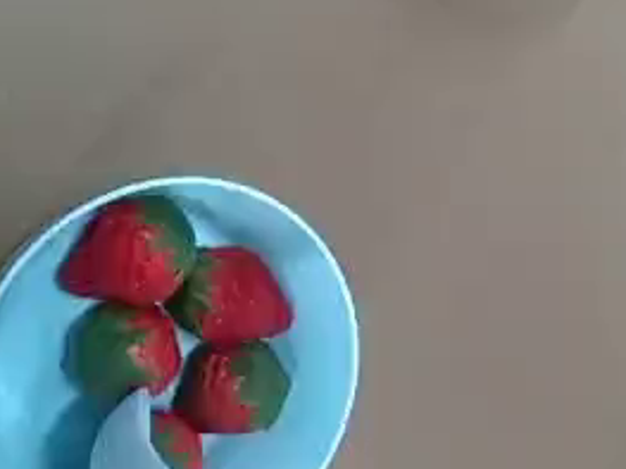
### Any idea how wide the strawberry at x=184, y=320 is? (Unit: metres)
0.034

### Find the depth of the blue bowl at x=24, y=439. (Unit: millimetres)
271

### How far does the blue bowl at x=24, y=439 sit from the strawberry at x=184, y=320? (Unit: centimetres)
5.9

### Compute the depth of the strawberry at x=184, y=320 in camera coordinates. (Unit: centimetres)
27.6

